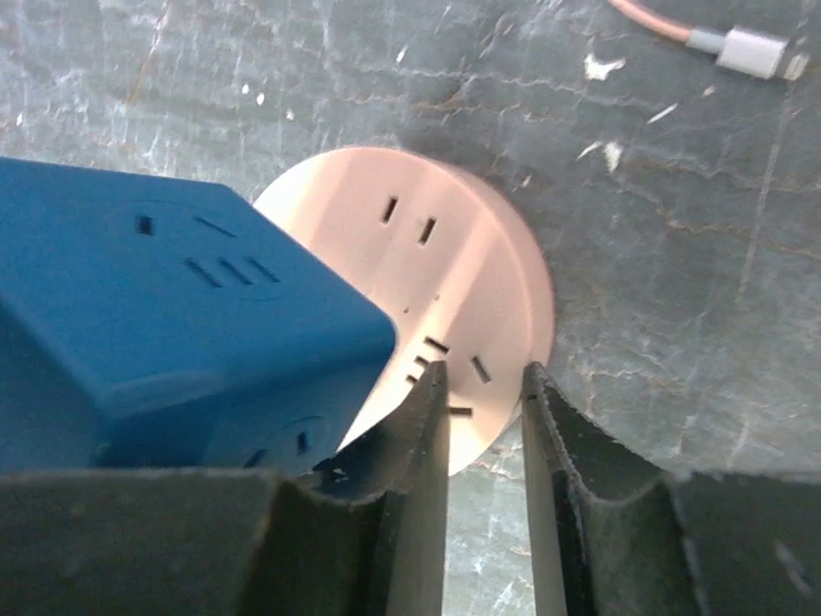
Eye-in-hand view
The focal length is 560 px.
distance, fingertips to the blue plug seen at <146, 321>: 90 millimetres
